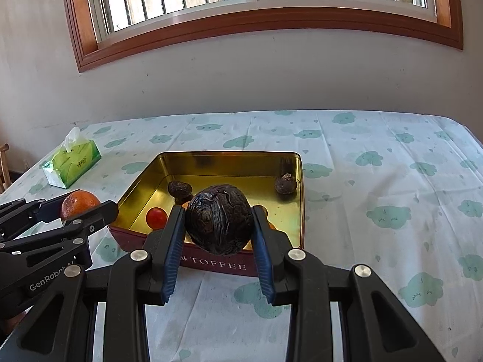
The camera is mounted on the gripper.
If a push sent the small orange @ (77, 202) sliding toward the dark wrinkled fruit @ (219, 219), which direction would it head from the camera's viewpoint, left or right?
right
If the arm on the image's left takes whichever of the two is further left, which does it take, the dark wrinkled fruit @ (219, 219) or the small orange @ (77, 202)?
the small orange
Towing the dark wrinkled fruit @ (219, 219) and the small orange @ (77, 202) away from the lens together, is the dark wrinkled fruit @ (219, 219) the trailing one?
yes
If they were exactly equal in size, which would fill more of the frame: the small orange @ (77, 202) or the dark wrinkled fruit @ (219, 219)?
the dark wrinkled fruit
